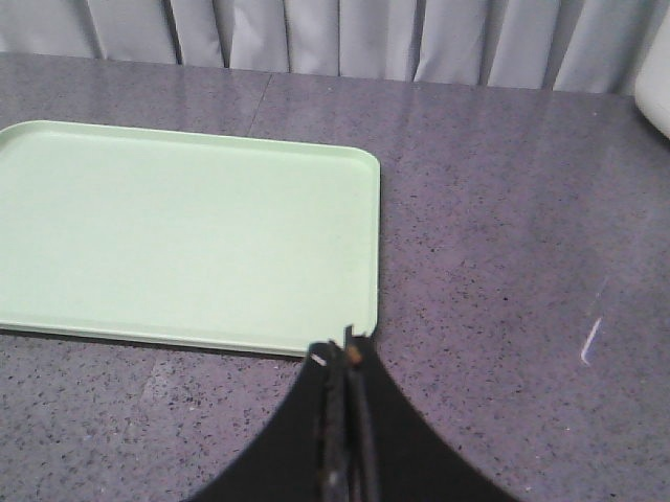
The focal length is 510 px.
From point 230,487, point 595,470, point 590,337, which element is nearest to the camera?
point 230,487

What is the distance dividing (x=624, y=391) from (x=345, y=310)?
180 millimetres

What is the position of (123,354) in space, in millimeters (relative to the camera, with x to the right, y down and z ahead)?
(-131, 73, 327)

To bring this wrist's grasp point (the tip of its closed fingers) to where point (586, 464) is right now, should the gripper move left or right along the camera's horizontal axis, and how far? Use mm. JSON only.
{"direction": "right", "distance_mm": 135}

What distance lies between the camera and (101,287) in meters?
0.37

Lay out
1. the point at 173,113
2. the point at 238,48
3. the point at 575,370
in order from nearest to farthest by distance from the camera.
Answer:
the point at 575,370 < the point at 173,113 < the point at 238,48

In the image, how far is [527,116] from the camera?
24.43 inches

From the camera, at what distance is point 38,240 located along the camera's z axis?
0.40 meters

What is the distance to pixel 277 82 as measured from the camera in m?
0.67

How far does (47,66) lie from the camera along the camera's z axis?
26.57 inches

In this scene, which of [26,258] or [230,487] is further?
[26,258]

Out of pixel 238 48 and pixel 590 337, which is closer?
pixel 590 337

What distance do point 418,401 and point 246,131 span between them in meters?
0.37

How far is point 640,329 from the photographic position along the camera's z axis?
0.36 meters

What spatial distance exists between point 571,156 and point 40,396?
521 mm

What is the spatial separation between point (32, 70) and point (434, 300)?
599 millimetres

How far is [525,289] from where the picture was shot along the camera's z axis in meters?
0.39

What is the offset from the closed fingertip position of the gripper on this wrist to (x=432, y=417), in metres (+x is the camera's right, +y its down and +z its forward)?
(0.056, 0.072, 0.183)

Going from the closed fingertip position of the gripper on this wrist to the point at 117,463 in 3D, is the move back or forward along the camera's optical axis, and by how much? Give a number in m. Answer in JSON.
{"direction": "forward", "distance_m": 0.156}

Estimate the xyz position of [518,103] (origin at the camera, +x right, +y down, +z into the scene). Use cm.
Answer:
(23.4, -17.0, 64.9)

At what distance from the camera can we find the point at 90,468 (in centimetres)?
27.0

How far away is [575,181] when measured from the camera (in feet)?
1.67

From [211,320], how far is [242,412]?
0.239 ft

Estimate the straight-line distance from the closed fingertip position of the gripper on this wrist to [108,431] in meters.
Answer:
0.22

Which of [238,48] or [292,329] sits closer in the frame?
[292,329]

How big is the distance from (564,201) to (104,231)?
0.41 meters

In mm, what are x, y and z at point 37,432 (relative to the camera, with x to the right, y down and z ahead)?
(-161, 106, 283)
